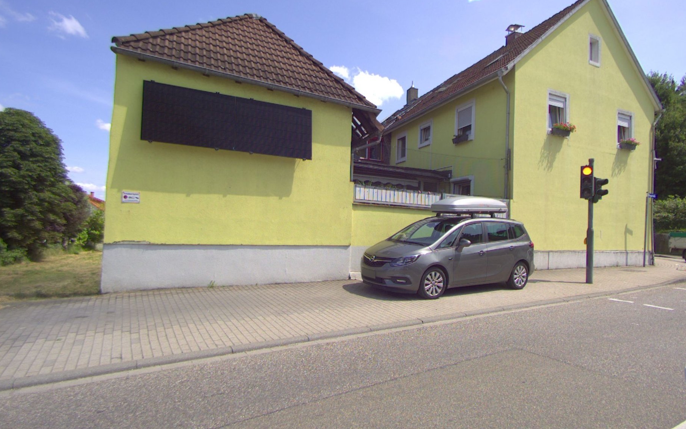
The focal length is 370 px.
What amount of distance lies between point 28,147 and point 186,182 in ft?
104

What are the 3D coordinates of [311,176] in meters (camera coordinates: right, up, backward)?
(-0.74, 0.86, -8.74)

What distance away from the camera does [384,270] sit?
749 centimetres

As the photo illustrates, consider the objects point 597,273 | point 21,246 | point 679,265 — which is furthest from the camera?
point 21,246

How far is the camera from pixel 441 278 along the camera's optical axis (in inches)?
300

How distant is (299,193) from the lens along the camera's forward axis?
8618mm

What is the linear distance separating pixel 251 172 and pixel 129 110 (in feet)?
8.22

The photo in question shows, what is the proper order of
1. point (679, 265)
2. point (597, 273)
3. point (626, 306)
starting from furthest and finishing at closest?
point (679, 265)
point (597, 273)
point (626, 306)

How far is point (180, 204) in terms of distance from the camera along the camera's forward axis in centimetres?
747

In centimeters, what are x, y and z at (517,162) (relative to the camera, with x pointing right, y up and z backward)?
(559, 159, -1195)

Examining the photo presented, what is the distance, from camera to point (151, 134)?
23.2ft

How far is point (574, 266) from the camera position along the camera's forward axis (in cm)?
1250

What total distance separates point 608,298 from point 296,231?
268 inches

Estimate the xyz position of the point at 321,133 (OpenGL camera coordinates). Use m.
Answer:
(-0.51, 1.85, -8.86)

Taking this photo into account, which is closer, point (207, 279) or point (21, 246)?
point (207, 279)

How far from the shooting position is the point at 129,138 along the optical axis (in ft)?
23.2

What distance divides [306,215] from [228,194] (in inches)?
71.3

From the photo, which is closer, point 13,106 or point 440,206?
point 440,206

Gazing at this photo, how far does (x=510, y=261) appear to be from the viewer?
28.0 ft

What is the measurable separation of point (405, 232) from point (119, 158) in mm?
6317

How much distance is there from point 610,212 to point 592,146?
2590 mm

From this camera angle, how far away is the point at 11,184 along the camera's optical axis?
94.2 ft

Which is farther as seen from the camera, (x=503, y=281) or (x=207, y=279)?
(x=503, y=281)
